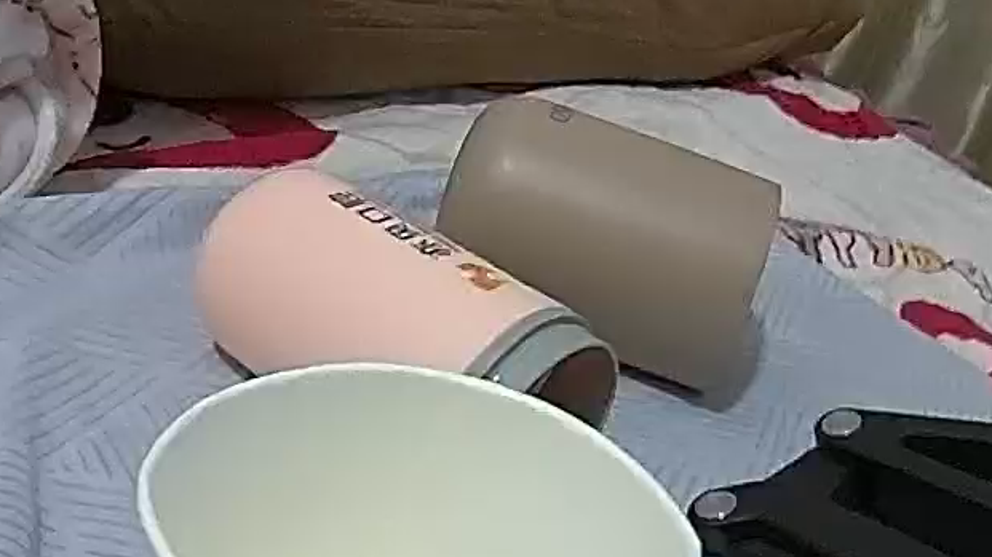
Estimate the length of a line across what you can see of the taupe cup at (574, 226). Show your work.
Actual span ≈ 10.7 cm
Opposite edges: (449, 175), (755, 301)
Span in pixels = √((755 - 449)² + (301 - 175)²) = 331 px
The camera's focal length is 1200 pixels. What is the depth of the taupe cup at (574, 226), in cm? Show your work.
Distance from the camera = focal length × actual span / span in pixels = 1200 × 10.7 / 331 = 38.8 cm
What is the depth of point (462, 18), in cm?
62.7
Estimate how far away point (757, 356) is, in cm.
44.7
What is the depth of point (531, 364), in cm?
28.2
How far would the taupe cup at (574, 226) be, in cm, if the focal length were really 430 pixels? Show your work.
Distance from the camera = focal length × actual span / span in pixels = 430 × 10.7 / 331 = 13.9 cm
